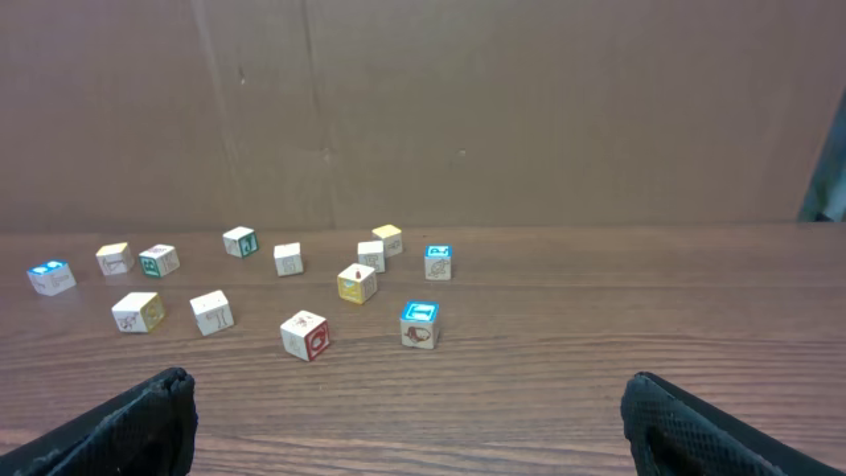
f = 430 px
* **gap fingertips the pale cube at (209, 306) (centimetres):** 39.0
* **lateral correction for the wooden cube at (304, 329) (centimetres; use signs: + is left):** 10.3
* **the wooden cube at (304, 329) along-axis distance ahead of gripper (centimetres):** 23.8
